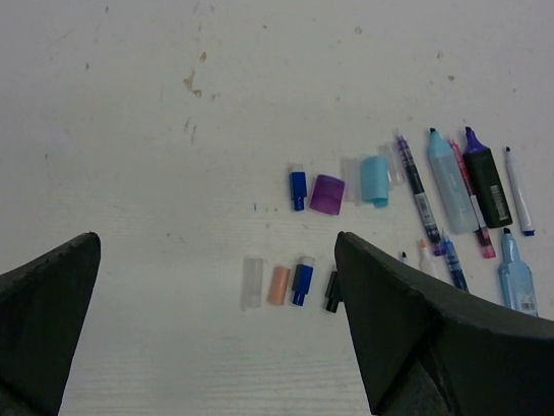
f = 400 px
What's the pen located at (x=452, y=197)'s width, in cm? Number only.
2.4
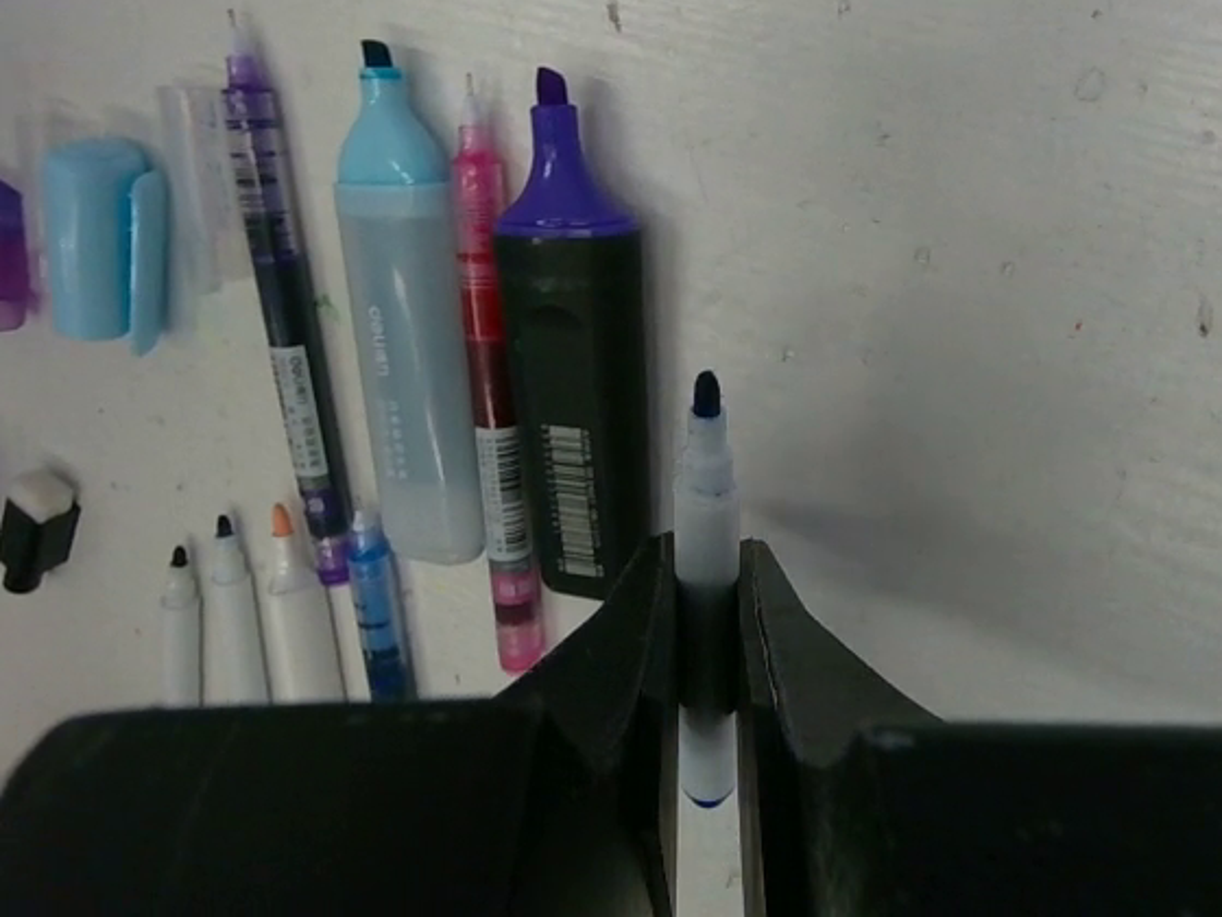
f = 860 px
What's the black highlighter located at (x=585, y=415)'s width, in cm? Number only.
2.6
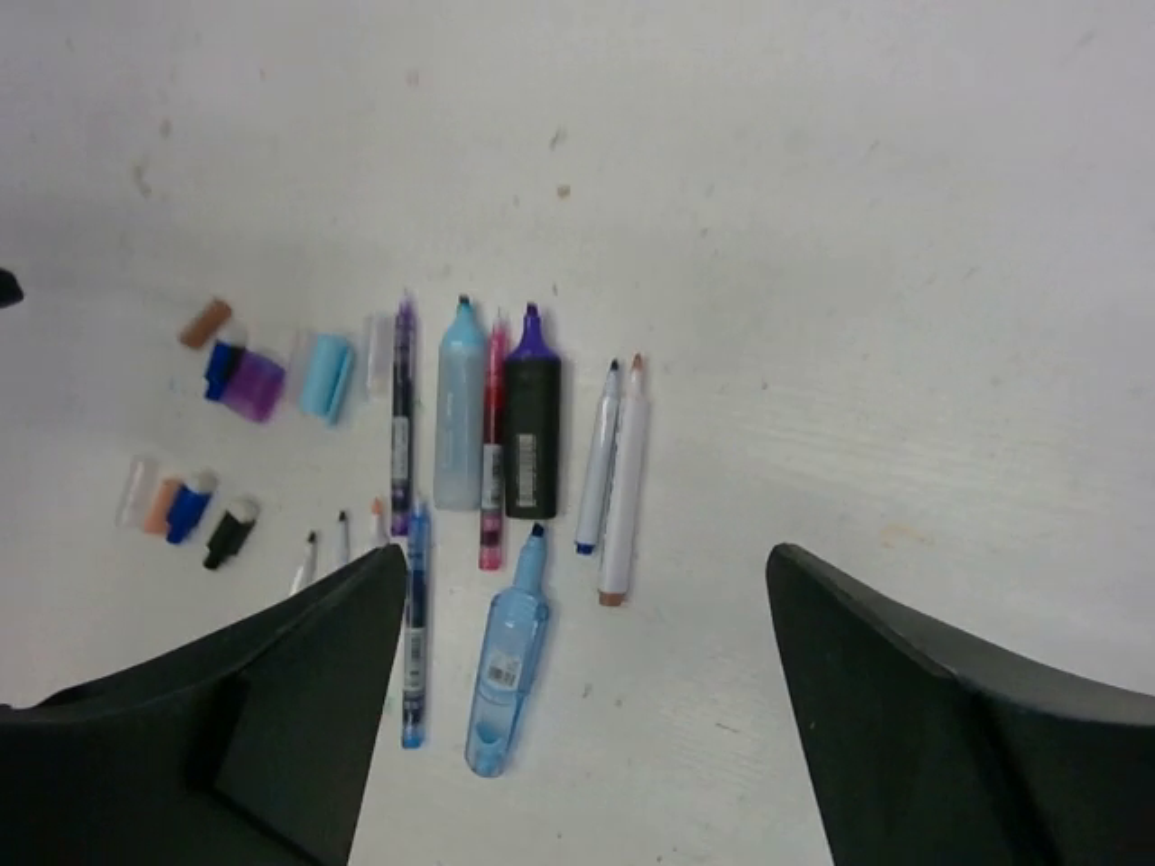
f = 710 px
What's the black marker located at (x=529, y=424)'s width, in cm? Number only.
2.5
